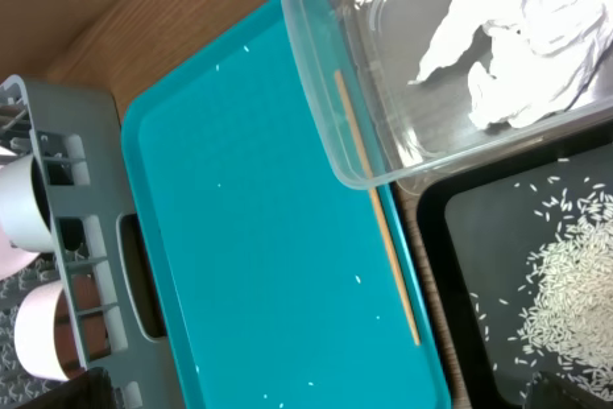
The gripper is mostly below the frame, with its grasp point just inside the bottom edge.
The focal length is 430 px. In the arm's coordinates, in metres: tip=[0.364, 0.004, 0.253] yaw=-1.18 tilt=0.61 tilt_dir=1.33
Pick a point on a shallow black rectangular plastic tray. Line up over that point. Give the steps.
Shallow black rectangular plastic tray: pixel (481, 226)
Going straight down, the gripper lands at: (489, 257)
Gap right in the image ≈ -0.007 m
Gap up in the image ≈ 0.023 m
Image right, in the arm's axes = (cos(yaw), sin(yaw)) = (cos(-1.18), sin(-1.18)) = (0.381, -0.925)
Image up, in the arm's axes = (-sin(yaw), cos(yaw)) = (0.925, 0.381)
Move = gap right × image right + gap up × image up = -0.007 × (0.381, -0.925) + 0.023 × (0.925, 0.381) = (0.019, 0.015) m
Goal = tip + move = (0.364, 0.004) + (0.019, 0.015) = (0.383, 0.019) m
Length of the move = √(0.019² + 0.015²) = 0.024 m
Lined up before moving (within 0.02 m)? 0.024 ≥ 0.02, so no
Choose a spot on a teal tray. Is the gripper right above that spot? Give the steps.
Teal tray: pixel (302, 363)
Going straight down, the gripper lands at: (489, 257)
Gap right in the image ≈ -0.166 m
Gap up in the image ≈ -0.115 m
Image right, in the arm's axes = (cos(yaw), sin(yaw)) = (cos(-1.18), sin(-1.18)) = (0.381, -0.925)
Image up, in the arm's axes = (-sin(yaw), cos(yaw)) = (0.925, 0.381)
Move = gap right × image right + gap up × image up = -0.166 × (0.381, -0.925) + (-0.115) × (0.925, 0.381) = (-0.170, 0.110) m
Goal = tip + move = (0.364, 0.004) + (-0.170, 0.110) = (0.194, 0.114) m
Length of the move = √((-0.170)² + 0.110²) = 0.202 m
Lined up (within 0.02 m)? 0.202 ≥ 0.02, so no
